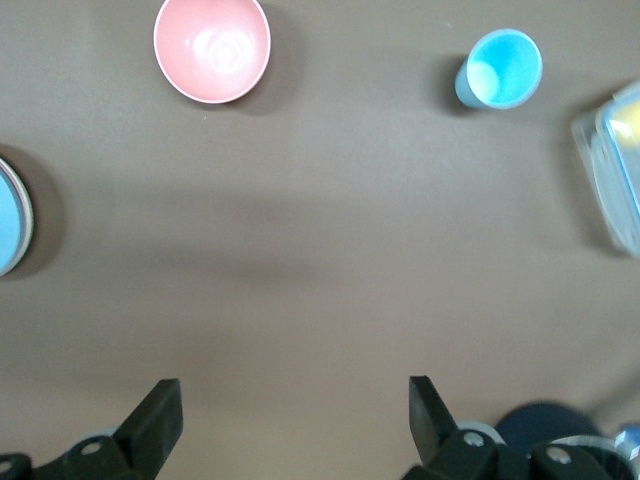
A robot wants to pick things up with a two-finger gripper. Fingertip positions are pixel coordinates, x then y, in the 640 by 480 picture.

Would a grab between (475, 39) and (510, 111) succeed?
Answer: Yes

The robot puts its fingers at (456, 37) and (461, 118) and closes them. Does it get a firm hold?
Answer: No

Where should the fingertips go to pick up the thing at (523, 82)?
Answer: [[479, 36], [515, 109]]

